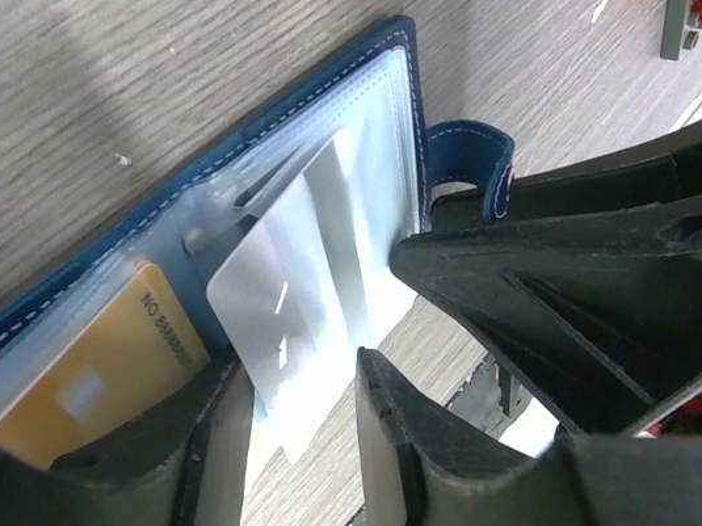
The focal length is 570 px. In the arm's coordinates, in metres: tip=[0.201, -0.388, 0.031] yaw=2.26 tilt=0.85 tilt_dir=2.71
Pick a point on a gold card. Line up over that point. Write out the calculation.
Gold card: at (135, 356)
Going straight down, the gripper lands at: (288, 348)
Error right in the picture ≈ -0.042 m
Error up in the picture ≈ 0.022 m
Picture right, in the arm's axes = (cos(yaw), sin(yaw)) = (cos(2.26), sin(2.26)) = (-0.636, 0.772)
Picture up, in the arm's axes = (-sin(yaw), cos(yaw)) = (-0.772, -0.636)
Move = error right * picture right + error up * picture up = -0.042 * (-0.636, 0.772) + 0.022 * (-0.772, -0.636) = (0.010, -0.046) m
Target = tip + move = (0.201, -0.388) + (0.010, -0.046) = (0.211, -0.434) m
Distance to move = sqrt(0.010^2 + (-0.046)^2) = 0.047 m
Lined up to begin with (within 0.02 m)? 0.047 >= 0.02, so no
